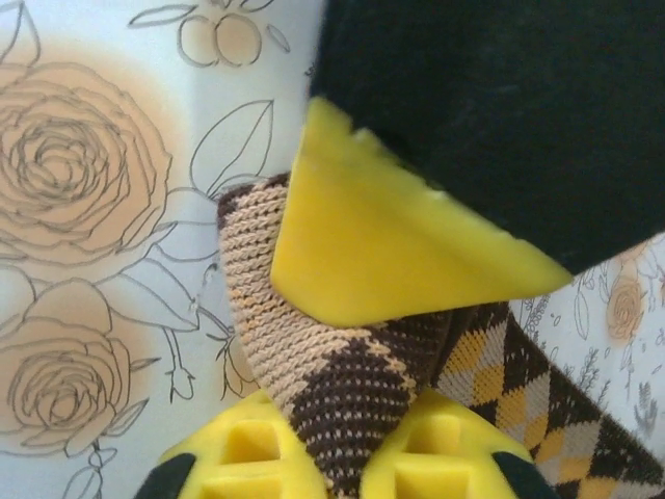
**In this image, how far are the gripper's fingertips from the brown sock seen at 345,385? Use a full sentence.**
Distance from the claw tips to the brown sock seen at 345,385 is estimated at 3.3 cm.

